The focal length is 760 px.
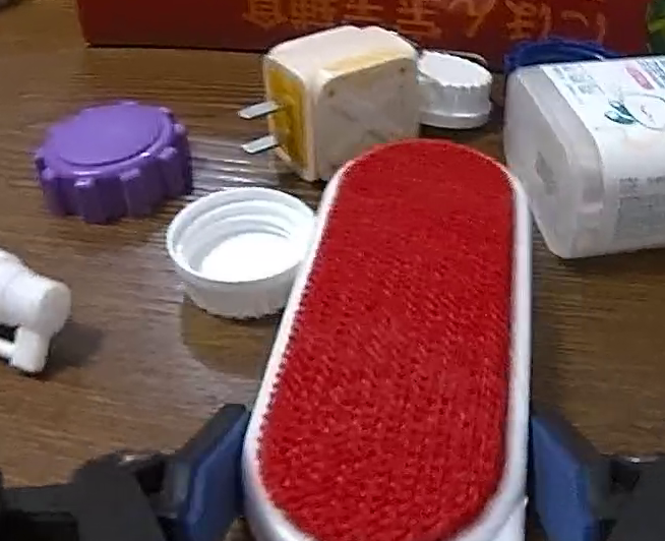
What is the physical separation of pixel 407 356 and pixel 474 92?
0.501 feet

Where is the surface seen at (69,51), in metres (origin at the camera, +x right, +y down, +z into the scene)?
(-0.129, -0.105, 0.342)

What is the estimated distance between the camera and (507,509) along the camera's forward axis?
11.4 centimetres

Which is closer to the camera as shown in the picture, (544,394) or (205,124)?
(544,394)

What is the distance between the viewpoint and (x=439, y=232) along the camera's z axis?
0.533 feet

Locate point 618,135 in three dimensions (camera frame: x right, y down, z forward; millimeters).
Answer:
(77, -36, 193)

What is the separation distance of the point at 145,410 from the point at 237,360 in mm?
27

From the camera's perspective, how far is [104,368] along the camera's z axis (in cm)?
19.0

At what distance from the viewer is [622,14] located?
27.4cm

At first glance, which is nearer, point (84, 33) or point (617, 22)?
point (617, 22)

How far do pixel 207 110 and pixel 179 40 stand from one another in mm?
62

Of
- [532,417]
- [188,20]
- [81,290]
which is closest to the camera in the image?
[532,417]

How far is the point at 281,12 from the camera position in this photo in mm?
309

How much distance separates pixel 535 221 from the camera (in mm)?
230

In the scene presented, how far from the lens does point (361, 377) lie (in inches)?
5.26

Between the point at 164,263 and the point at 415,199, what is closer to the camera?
the point at 415,199

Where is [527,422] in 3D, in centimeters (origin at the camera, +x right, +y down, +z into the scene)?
(3.3, 2.7, 12.7)

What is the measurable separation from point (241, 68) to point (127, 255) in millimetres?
124

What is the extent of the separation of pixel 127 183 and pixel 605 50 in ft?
0.625

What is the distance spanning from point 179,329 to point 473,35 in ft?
0.585

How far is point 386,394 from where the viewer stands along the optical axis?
0.427 feet

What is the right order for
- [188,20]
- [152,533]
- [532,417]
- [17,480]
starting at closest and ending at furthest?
[152,533]
[532,417]
[17,480]
[188,20]

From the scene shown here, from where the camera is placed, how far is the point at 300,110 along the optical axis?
23.1cm
